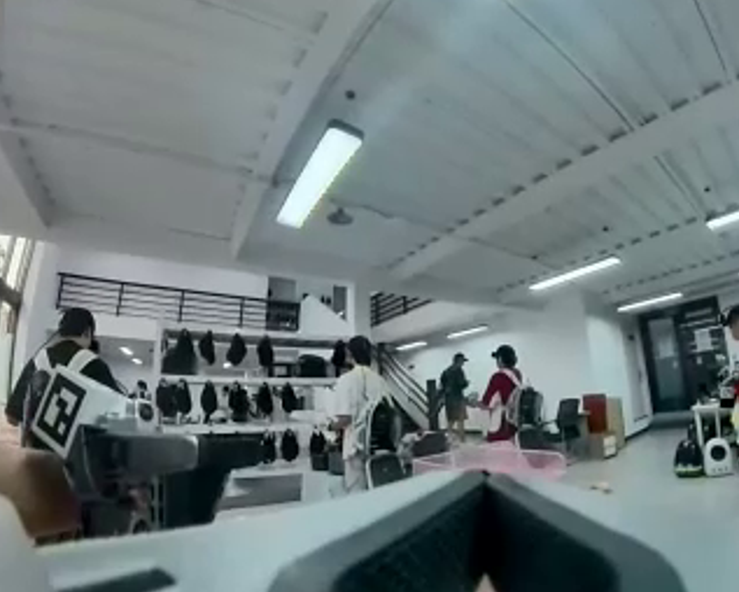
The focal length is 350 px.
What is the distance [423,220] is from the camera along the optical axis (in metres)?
3.40

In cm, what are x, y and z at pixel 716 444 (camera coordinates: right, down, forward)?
(338.8, 157.2, 224.8)

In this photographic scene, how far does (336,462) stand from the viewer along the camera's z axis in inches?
105.80

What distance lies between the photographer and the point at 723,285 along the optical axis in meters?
3.59

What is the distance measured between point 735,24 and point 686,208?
225.2 cm

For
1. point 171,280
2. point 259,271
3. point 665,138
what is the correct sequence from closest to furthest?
point 665,138
point 259,271
point 171,280

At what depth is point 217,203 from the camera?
321.4cm

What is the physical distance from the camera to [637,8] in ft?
3.52

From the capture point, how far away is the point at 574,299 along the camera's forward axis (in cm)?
464.7

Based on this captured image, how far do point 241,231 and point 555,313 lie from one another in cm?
440.6

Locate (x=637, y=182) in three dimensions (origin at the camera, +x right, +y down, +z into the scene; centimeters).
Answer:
(220.8, -102.8, 235.2)

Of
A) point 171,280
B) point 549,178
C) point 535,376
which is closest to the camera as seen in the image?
point 549,178

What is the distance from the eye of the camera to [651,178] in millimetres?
2257

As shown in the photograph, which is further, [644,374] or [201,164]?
[644,374]

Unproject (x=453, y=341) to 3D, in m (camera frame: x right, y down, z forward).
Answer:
(1.386, 0.777, 5.863)

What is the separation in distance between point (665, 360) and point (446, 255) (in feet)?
13.77

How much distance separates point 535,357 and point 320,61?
16.650ft

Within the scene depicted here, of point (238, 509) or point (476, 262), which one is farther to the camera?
point (476, 262)

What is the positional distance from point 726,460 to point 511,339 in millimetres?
3783

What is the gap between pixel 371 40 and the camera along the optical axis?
63.51 inches

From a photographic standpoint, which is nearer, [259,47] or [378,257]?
[259,47]

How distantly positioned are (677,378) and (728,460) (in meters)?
2.39

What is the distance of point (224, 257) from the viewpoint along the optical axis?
394.8 centimetres
